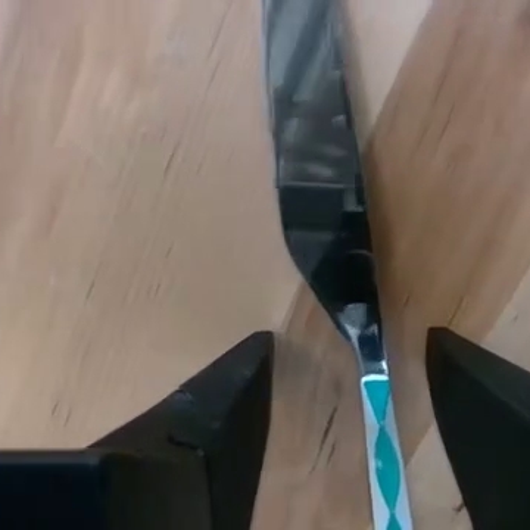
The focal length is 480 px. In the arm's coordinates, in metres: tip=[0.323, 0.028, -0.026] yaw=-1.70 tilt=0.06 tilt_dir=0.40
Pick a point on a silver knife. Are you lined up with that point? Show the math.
Silver knife: pixel (315, 162)
Spot straight below the gripper: (354, 352)
Offset right in the image ≈ -0.009 m
Offset up in the image ≈ 0.043 m
Image right, in the arm's axes = (cos(yaw), sin(yaw)) = (cos(-1.70), sin(-1.70)) = (-0.129, -0.992)
Image up, in the arm's axes = (-sin(yaw), cos(yaw)) = (0.992, -0.129)
Move = offset right × image right + offset up × image up = -0.009 × (-0.129, -0.992) + 0.043 × (0.992, -0.129) = (0.044, 0.003) m
Goal = tip + move = (0.323, 0.028) + (0.044, 0.003) = (0.367, 0.031) m
Length of the move = √(0.044² + 0.003²) = 0.044 m
Lined up (within 0.02 m)? 0.044 ≥ 0.02, so no
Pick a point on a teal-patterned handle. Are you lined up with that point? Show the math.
Teal-patterned handle: pixel (379, 442)
Spot straight below the gripper: (354, 352)
Offset right in the image ≈ 0.004 m
Offset up in the image ≈ -0.015 m
Image right, in the arm's axes = (cos(yaw), sin(yaw)) = (cos(-1.70), sin(-1.70)) = (-0.129, -0.992)
Image up, in the arm's axes = (-sin(yaw), cos(yaw)) = (0.992, -0.129)
Move = offset right × image right + offset up × image up = 0.004 × (-0.129, -0.992) + (-0.015) × (0.992, -0.129) = (-0.015, -0.002) m
Goal = tip + move = (0.323, 0.028) + (-0.015, -0.002) = (0.308, 0.026) m
Length of the move = √((-0.015)² + (-0.002)²) = 0.015 m
Lined up (within 0.02 m)? 0.015 < 0.02, so yes
